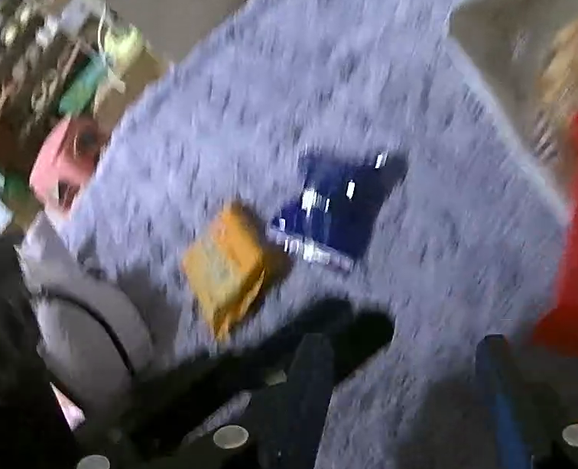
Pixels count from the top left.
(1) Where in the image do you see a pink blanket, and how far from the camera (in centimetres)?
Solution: I can't tell, because I don't see any pink blanket.
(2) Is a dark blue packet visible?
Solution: yes
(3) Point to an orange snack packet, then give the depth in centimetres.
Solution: (230, 267), 34.8 centimetres
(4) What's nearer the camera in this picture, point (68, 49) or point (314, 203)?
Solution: Between point (68, 49) and point (314, 203), the lens is nearest to point (314, 203).
